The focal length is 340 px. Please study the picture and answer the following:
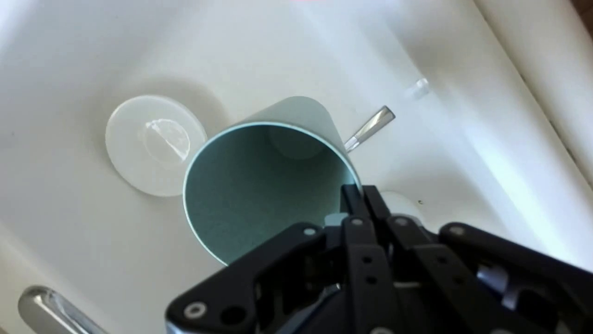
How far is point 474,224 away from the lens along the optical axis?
0.45m

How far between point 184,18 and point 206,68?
63 millimetres

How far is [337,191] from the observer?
0.712 feet

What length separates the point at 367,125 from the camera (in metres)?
0.44

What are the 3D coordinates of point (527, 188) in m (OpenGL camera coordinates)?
(0.158, -0.013, -0.236)

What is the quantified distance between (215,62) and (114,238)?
26.2cm

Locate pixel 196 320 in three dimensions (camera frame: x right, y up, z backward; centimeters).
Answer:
(-2.5, -3.6, -8.2)

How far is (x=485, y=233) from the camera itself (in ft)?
0.39

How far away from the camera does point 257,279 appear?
0.10 m

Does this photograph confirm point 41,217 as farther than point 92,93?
No

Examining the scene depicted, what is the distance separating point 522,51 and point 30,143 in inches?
18.29

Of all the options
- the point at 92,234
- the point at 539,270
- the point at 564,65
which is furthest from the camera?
the point at 92,234

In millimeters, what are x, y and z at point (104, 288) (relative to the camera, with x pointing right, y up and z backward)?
(-238, -146, -416)

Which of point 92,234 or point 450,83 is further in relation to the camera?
point 92,234

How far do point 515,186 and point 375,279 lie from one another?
0.20 metres

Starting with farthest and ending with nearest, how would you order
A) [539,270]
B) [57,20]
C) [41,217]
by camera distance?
[41,217], [57,20], [539,270]

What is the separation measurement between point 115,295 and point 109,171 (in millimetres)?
161

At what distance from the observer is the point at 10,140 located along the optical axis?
0.35 metres

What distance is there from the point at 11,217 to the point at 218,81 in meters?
0.27

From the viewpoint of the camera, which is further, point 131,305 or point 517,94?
point 131,305

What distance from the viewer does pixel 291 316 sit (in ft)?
0.37

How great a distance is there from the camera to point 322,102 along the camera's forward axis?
0.44 meters

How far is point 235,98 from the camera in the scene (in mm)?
455
